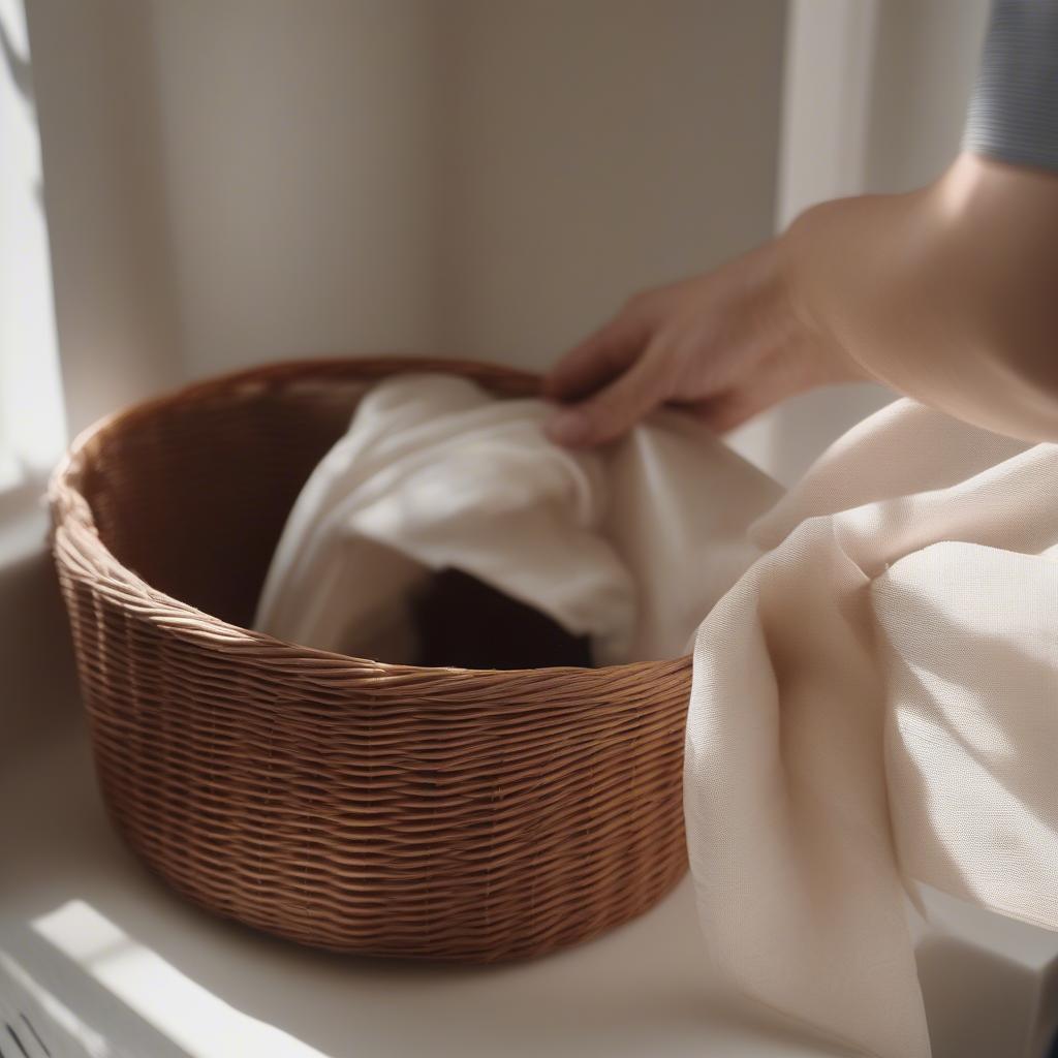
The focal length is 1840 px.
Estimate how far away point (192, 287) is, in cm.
114.6
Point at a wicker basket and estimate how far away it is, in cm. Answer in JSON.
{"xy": [332, 728], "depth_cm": 82.9}
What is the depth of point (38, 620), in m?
1.064
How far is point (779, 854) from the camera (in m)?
0.852
